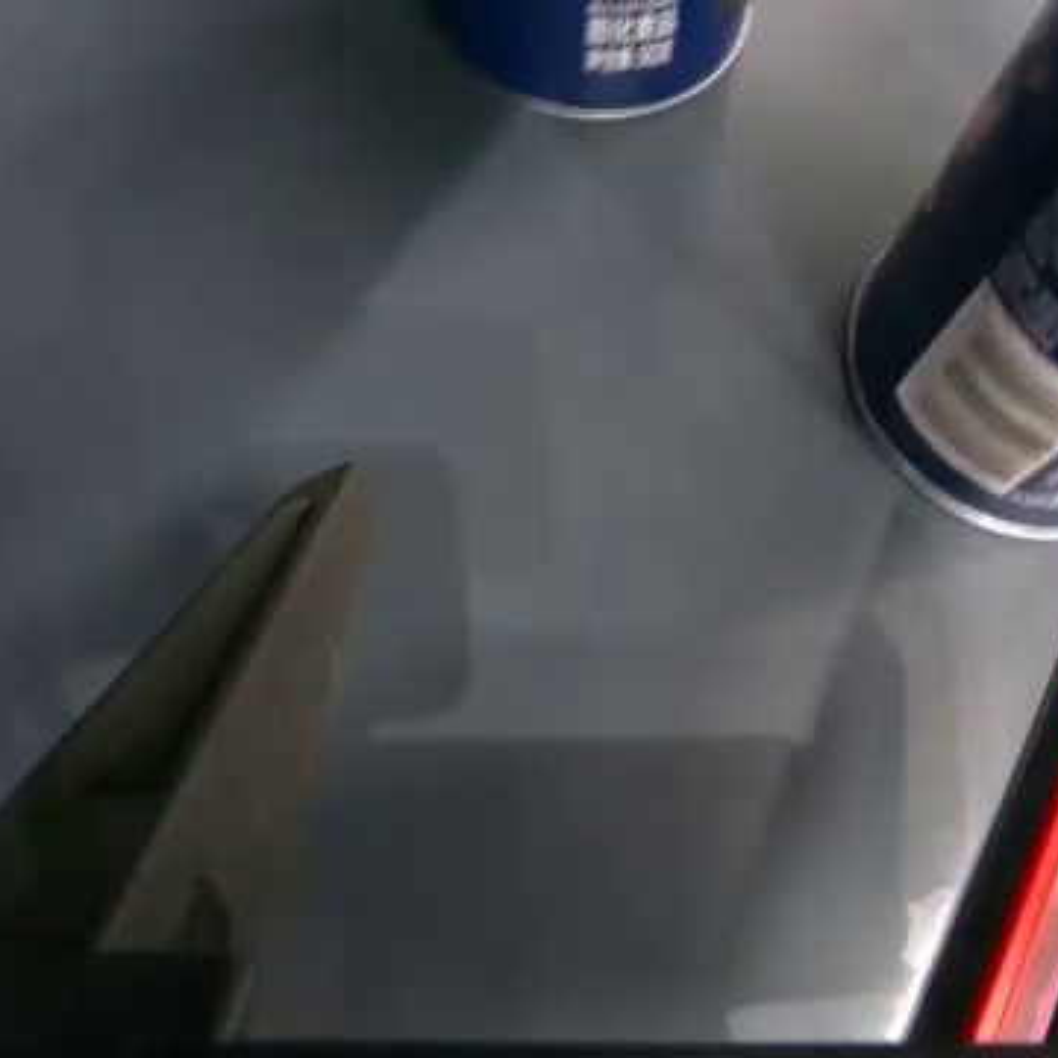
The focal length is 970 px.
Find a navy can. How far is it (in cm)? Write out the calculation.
Pixel: (598, 57)
Endpoints: (468, 58), (730, 58)
Apparent span = 730 − 468 = 262 px
Real span ≈ 5.0 cm
Depth = focal length × real span ÷ apparent span = 970 × 5.0 ÷ 262 = 18.5 cm
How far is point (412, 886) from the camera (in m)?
0.14
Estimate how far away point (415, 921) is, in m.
0.14
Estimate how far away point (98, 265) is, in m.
0.17
